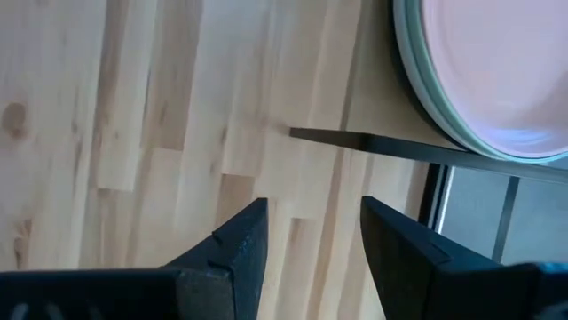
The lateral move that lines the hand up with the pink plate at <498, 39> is 4.7 inches right.
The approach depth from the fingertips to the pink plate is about 3.9 inches.
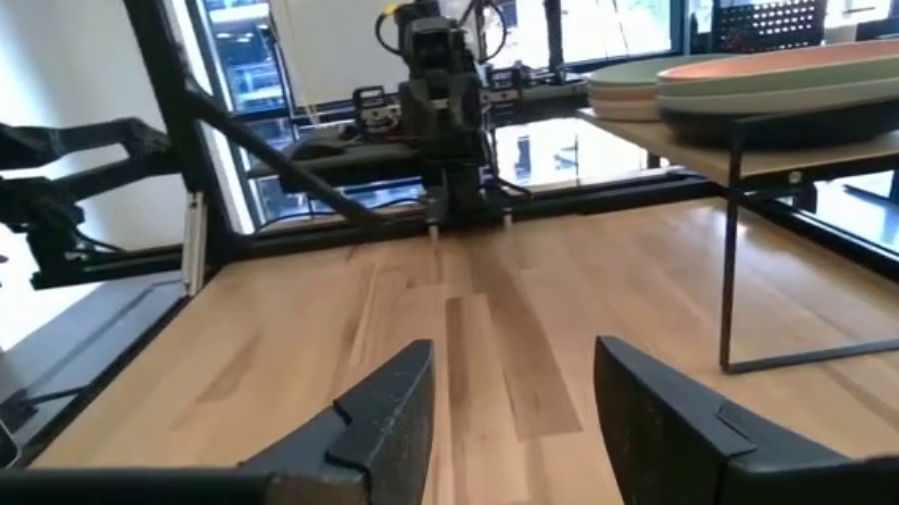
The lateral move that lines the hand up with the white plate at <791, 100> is 7.7 inches right.
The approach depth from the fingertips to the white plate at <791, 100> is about 9.7 inches.
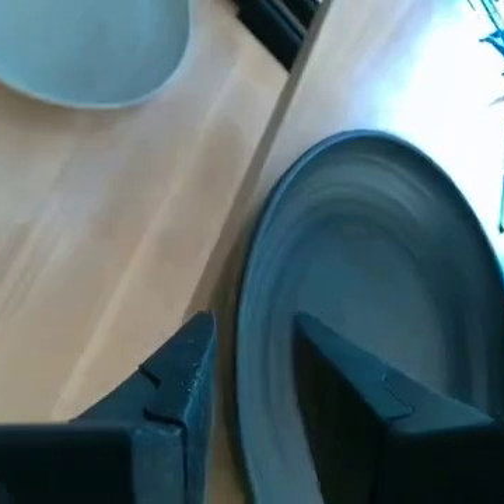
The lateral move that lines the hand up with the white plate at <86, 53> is 4.0 inches left.
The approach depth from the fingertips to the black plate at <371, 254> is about 4.1 inches.
